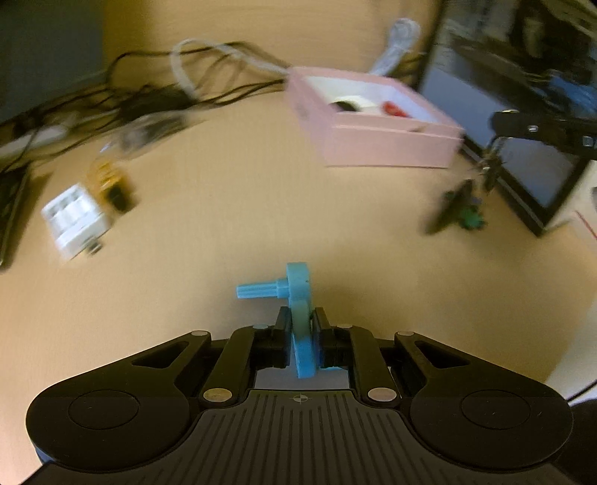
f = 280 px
Q: As seen in the photo, which lies farther from the camera: the spot at 282,336 or the spot at 518,285?
A) the spot at 282,336
B) the spot at 518,285
A: B
Q: How far from the camera would you say the spot at 373,314 is?
A) 490 mm
B) 120 mm
C) 307 mm
D) 192 mm
A: D
Q: In this picture, how far from the camera is the spot at 487,88?
A) 602 mm
B) 171 mm
C) 321 mm
D) 1130 mm
A: C
Q: i need the depth for the spot at 522,283
A) 235 mm
B) 443 mm
C) 835 mm
A: A
Q: dist the spot at 360,290 to the spot at 282,336?
A) 116 mm
B) 470 mm
C) 234 mm
D) 58 mm
A: A
Q: I'd like the distance from the camera to the spot at 360,290.
A) 71 mm
B) 144 mm
C) 204 mm
D) 101 mm
A: C
Q: Camera distance of the spot at 133,39?
A) 287 mm
B) 604 mm
C) 1272 mm
A: A
